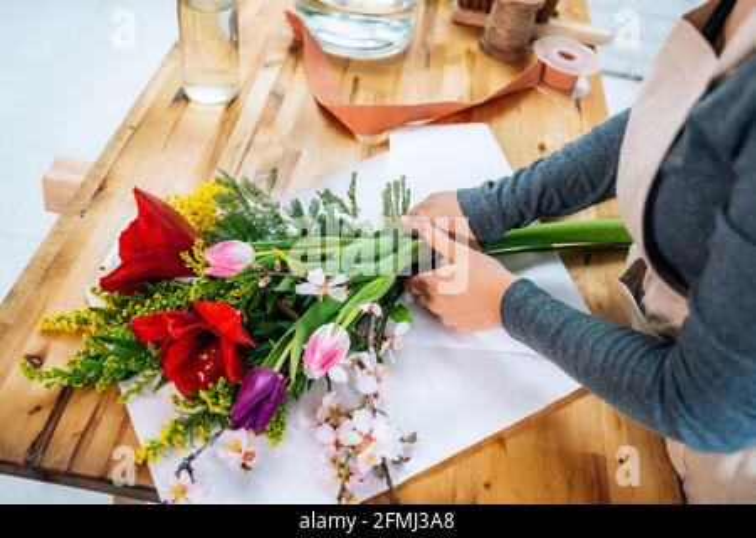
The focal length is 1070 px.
Is the camera closer to the pink ribbon spool @ (563, 61) than to the bouquet of flowers @ (264, 323)?
no

Please determine how far apart the pink ribbon spool @ (563, 61) and the spot at (54, 454) are. Report lengths in centimeters.
73.5 cm

Pick the nearer of the spot at (588, 78) and the spot at (54, 454).
the spot at (54, 454)

i need the depth for the spot at (671, 217)
Report lengths in centimeters.
79.8 cm

How distant is the bouquet of flowers @ (264, 323) from the spot at (456, 152)? Report lengths in centimeters.
34.3 cm

Need depth of the spot at (456, 152) from the camera. Report lengths in centimeters.
113.8 cm

